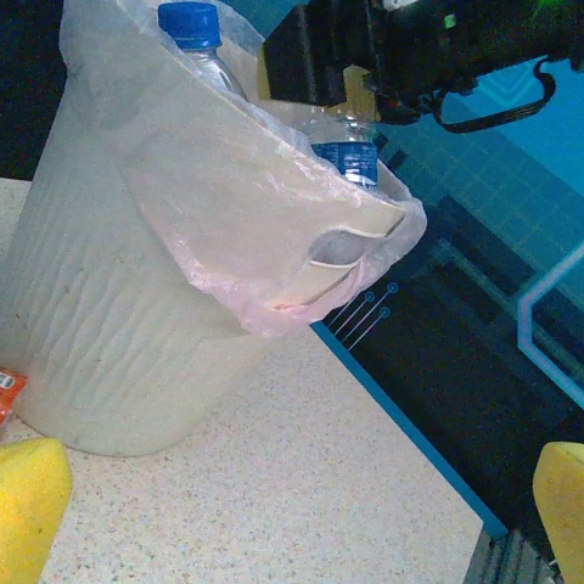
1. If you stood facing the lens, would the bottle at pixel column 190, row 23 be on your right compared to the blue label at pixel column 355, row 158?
yes
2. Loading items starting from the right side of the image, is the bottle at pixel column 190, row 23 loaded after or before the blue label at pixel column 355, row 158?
after
